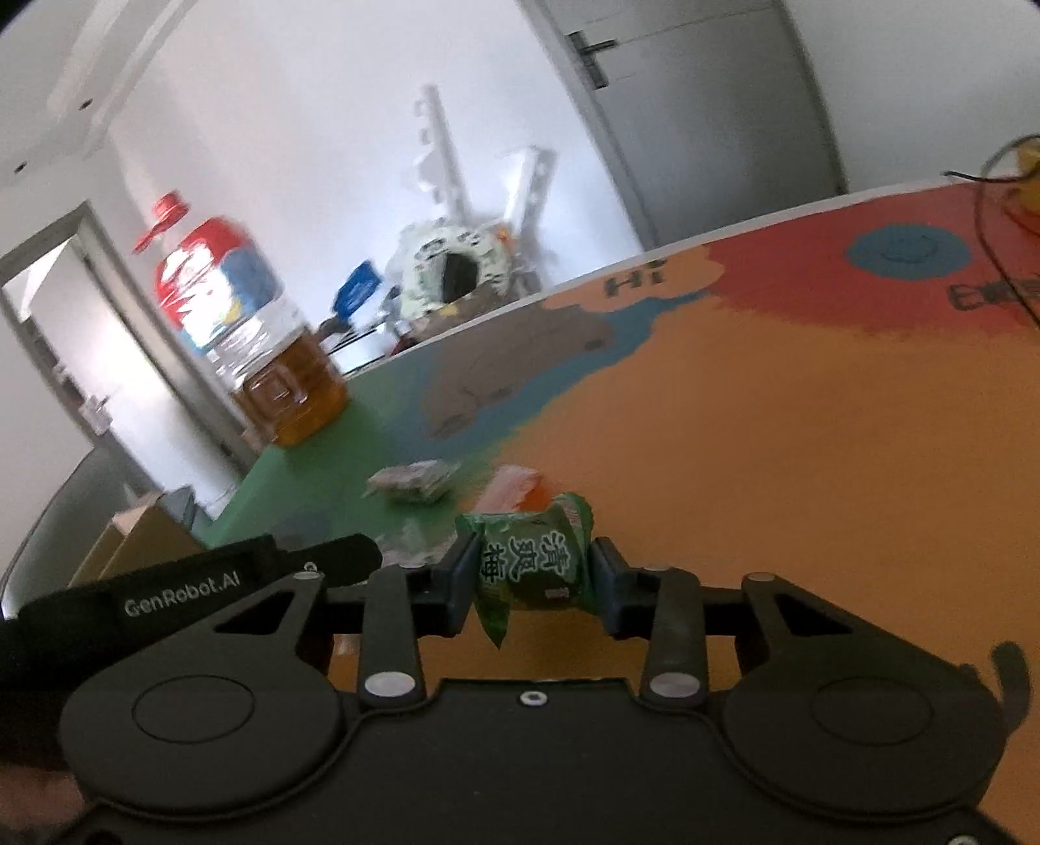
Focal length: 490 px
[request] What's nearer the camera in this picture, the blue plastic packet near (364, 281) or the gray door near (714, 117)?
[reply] The gray door.
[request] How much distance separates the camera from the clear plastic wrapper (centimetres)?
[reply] 26.2 cm.
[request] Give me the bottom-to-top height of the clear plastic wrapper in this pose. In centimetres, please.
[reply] 1.9 cm.
